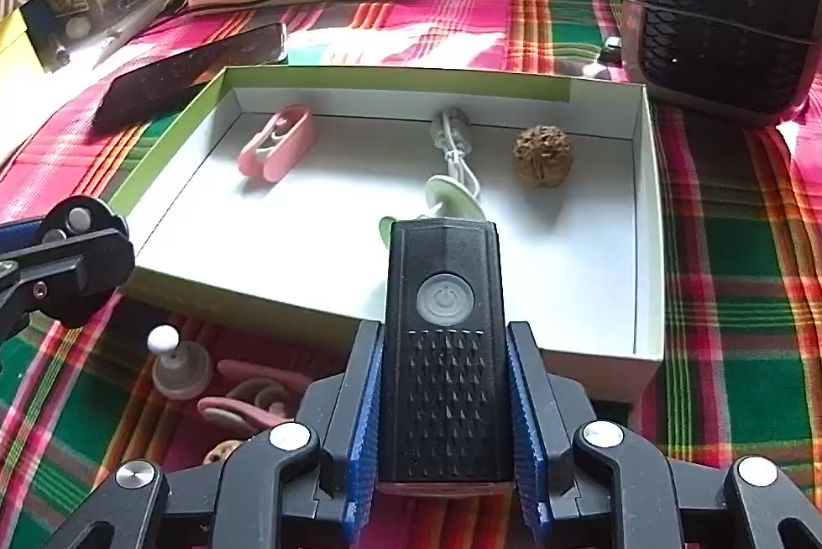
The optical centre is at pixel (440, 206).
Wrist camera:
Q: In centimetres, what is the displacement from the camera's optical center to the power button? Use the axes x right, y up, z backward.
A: [0.2, -2.1, -11.4]
